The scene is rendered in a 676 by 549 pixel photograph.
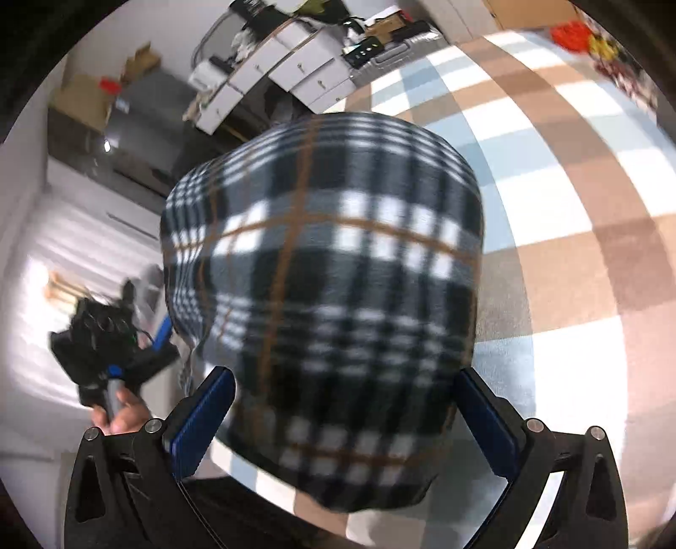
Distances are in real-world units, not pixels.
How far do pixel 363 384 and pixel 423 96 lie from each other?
14.52 inches

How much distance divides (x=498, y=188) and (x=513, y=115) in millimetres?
103

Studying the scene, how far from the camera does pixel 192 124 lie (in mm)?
1356

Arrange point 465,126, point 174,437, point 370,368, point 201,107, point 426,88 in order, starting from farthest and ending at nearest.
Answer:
point 201,107
point 426,88
point 465,126
point 370,368
point 174,437

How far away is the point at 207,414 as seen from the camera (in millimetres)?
88

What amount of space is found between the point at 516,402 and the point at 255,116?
2312 millimetres

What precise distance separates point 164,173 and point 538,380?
258.1 centimetres

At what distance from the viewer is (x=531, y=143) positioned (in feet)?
0.54

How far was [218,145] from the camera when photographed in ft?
5.30

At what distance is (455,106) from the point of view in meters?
0.24

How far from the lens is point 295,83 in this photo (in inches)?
44.58

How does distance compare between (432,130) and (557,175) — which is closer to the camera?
(557,175)

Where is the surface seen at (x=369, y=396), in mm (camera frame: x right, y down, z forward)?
(10, 47, 110)

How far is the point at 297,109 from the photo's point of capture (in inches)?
56.44

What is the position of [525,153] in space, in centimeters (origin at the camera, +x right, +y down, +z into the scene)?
(16.0, -12.2, 16.9)

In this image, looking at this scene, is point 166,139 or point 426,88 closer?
point 426,88

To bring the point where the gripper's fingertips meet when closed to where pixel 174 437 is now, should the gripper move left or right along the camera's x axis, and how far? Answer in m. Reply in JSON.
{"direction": "left", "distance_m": 0.061}

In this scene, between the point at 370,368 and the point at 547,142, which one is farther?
the point at 547,142

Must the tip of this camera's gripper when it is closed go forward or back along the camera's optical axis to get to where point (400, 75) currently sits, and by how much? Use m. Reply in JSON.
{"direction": "forward", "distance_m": 0.209}

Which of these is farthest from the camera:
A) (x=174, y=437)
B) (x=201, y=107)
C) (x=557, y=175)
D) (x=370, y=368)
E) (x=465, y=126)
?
(x=201, y=107)

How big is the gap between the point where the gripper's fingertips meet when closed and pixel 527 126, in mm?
265

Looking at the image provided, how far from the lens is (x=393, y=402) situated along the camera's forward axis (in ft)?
0.36

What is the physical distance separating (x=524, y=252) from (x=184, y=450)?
225 mm

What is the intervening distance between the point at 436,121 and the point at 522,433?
313 mm

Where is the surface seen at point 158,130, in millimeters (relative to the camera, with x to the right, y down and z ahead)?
(-1383, -1181, 1267)

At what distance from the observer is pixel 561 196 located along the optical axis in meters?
0.14

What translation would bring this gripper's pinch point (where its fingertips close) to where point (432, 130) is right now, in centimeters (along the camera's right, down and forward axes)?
(9.8, -22.0, 11.7)
